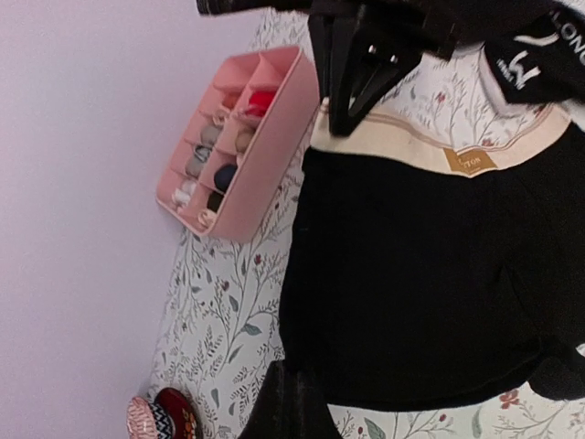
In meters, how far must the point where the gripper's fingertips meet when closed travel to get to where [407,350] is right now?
0.163

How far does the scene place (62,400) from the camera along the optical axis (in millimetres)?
388

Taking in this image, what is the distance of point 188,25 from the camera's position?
0.567 metres

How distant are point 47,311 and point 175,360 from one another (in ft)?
0.792

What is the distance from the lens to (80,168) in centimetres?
43.7

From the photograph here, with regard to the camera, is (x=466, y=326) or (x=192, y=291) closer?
(x=466, y=326)

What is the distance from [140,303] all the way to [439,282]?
50.9 centimetres

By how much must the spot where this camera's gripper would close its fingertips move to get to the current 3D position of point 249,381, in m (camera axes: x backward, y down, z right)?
(-0.281, 0.170, -0.054)

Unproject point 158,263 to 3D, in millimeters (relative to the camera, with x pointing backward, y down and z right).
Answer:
(-554, 92, -250)

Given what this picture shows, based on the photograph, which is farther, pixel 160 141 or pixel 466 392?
pixel 160 141

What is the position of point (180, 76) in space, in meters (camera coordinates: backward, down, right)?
(-0.567, -0.283, -0.223)

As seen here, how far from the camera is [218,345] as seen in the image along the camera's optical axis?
1.423ft

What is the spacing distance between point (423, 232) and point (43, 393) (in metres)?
0.631

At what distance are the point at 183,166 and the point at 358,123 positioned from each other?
0.422 meters

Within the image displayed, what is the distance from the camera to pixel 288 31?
23.42 inches

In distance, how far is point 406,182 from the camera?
0.886 ft

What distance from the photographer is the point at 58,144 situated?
1.322 feet

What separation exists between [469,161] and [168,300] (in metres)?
0.545

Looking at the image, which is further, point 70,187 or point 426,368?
point 70,187

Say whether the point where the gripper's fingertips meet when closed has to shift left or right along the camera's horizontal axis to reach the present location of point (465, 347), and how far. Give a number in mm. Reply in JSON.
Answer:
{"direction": "right", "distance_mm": 137}

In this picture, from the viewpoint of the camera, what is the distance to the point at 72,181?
0.428 meters

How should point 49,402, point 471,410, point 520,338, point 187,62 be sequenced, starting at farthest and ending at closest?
point 187,62
point 49,402
point 471,410
point 520,338

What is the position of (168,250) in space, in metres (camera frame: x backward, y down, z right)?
(-0.571, 0.067, -0.235)

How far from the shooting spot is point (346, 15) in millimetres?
158

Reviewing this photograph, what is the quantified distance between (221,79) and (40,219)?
16.23 inches

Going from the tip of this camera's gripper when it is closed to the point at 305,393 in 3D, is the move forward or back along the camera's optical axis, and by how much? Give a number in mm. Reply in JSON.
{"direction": "back", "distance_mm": 23}

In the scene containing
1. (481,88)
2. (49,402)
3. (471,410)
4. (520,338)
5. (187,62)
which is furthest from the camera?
(187,62)
